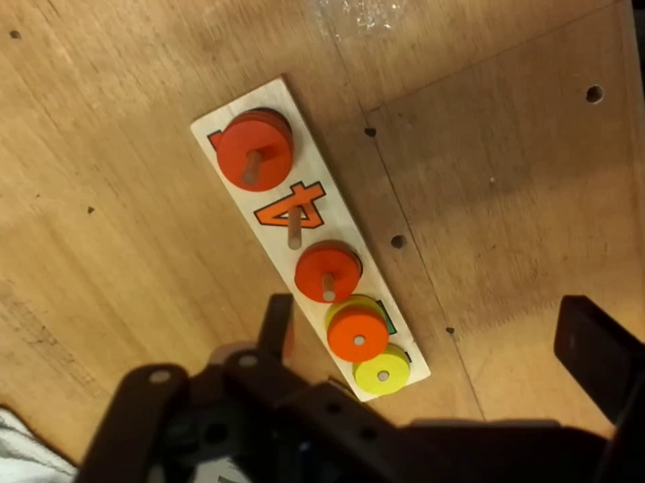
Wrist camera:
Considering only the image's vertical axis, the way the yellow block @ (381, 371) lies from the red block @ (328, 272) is down.
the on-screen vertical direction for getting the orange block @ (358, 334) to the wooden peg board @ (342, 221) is up
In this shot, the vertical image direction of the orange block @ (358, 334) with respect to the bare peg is down.
